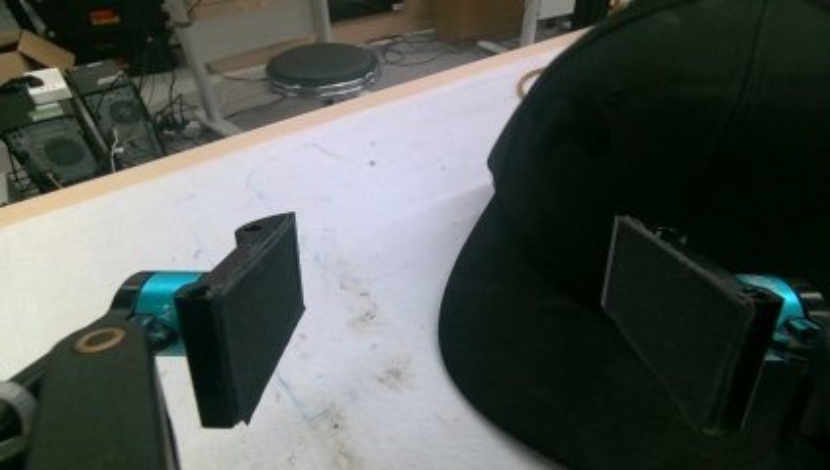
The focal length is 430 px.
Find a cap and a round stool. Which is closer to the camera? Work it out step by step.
Cap: at (666, 132), depth ~ 19.6 cm
Round stool: at (323, 71), depth ~ 114.4 cm
Comparison: 19.6 < 114.4
Closer to the camera: cap
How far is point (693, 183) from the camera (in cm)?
19.5
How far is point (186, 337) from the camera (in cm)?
6.8
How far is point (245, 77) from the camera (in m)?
2.33
